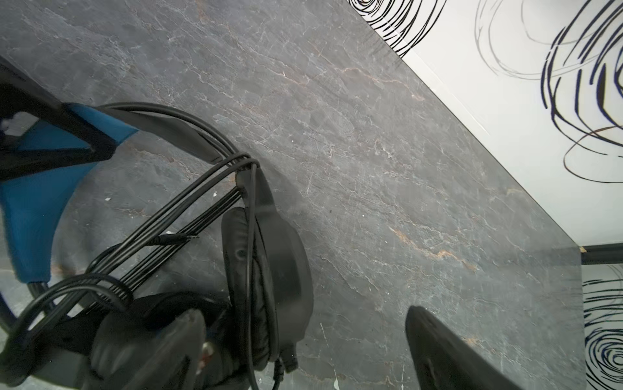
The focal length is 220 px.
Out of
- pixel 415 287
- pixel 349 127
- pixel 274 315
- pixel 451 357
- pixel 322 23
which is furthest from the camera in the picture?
pixel 322 23

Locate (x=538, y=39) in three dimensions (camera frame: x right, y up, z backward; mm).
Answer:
(400, 245, -370)

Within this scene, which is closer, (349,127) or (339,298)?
(339,298)

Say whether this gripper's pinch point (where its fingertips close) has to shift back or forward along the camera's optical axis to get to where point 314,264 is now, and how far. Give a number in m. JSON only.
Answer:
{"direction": "forward", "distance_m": 0.162}

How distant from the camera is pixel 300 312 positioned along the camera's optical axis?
136mm

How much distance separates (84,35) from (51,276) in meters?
0.239

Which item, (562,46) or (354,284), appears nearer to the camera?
(354,284)

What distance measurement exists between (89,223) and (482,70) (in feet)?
2.133

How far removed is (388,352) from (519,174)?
51.7cm

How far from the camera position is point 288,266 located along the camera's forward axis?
138 mm

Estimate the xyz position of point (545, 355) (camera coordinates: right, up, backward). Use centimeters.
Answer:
(39.1, -24.4, -35.2)

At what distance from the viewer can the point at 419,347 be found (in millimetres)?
85

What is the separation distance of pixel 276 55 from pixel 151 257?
11.97 inches

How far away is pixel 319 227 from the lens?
27.3 centimetres

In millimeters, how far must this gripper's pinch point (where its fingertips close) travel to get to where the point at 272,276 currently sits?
40

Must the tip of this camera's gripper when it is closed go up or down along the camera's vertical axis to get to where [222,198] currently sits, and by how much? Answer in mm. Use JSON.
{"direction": "up", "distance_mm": 46}

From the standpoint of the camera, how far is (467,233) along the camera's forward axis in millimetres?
372

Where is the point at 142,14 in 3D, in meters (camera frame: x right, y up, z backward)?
(-0.204, 0.211, -0.273)

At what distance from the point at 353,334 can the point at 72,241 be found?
285 mm

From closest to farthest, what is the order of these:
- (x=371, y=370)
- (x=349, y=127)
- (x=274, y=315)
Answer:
(x=274, y=315) < (x=371, y=370) < (x=349, y=127)

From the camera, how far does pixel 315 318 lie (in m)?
0.239

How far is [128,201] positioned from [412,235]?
1.166 feet

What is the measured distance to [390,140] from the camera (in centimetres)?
37.2

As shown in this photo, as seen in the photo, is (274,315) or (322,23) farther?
(322,23)

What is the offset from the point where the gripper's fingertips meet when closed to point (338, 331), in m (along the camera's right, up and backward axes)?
(0.040, -0.095, -0.149)

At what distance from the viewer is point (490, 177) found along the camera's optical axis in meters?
0.449

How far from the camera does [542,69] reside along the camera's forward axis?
388mm
